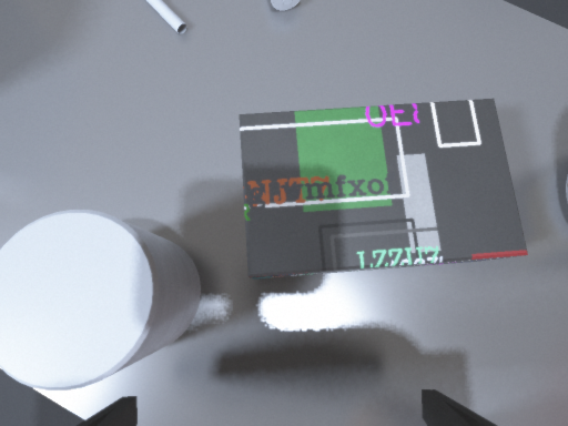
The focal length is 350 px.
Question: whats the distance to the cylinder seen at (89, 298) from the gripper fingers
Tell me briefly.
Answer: Close to 6.1 centimetres.

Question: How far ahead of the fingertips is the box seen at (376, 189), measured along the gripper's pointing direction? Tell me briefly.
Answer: About 0.8 centimetres.

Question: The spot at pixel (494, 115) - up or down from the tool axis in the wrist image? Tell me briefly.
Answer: Head up to aim at the spot at pixel (494, 115).

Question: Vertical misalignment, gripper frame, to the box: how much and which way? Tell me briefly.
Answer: Roughly 6.5 centimetres up.

